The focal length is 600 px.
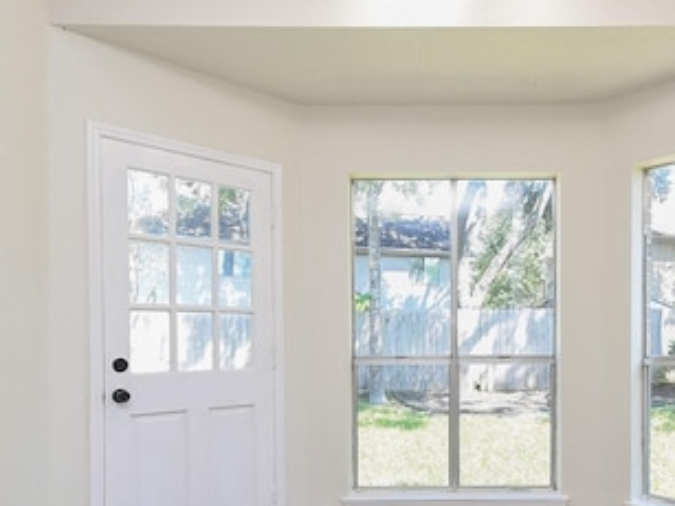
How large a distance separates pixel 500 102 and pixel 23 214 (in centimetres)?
230

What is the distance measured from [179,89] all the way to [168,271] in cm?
87

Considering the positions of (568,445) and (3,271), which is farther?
(568,445)

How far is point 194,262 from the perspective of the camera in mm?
3122

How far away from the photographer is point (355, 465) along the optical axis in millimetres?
3375

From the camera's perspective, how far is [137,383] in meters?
2.88

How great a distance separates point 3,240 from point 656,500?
3205 millimetres

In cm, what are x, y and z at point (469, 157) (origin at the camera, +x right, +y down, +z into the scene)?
(75, -52, 335)

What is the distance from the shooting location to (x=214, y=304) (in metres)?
3.15

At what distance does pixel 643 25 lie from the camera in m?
2.47

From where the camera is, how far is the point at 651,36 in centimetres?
253

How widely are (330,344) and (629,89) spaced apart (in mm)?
2111

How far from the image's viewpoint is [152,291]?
2993 mm

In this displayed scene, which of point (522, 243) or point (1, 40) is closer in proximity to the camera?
point (1, 40)

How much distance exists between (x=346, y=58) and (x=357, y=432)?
1.98 meters

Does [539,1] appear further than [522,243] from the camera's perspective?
No

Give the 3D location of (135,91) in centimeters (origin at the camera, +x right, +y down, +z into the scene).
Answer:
(-87, -70, 307)

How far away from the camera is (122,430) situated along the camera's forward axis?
9.28 feet

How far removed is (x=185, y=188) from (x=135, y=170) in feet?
0.76

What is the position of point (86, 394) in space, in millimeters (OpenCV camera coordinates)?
(-1042, 630, 2778)

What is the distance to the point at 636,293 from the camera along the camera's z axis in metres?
2.96
